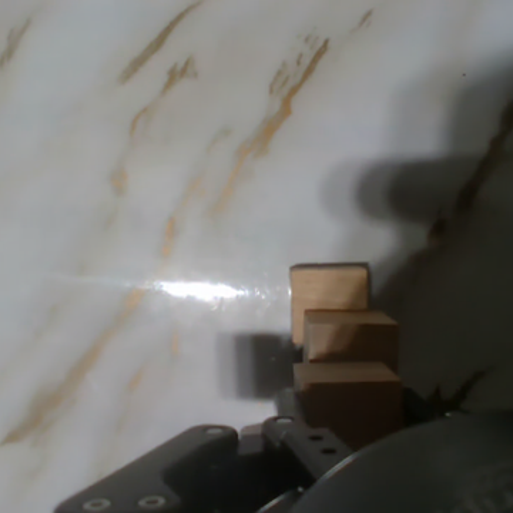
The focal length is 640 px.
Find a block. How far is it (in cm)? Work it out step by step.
Position in the image: (329, 287)
Edges: (291, 304), (366, 304)
Apparent span = 366 - 291 = 75 px
Physical span ≈ 3.0 cm
Depth = focal length * physical span / apparent span = 640 * 3.0 / 75 = 25.6 cm
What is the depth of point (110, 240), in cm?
28.8
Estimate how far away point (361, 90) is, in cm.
28.0
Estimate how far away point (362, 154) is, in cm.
28.1
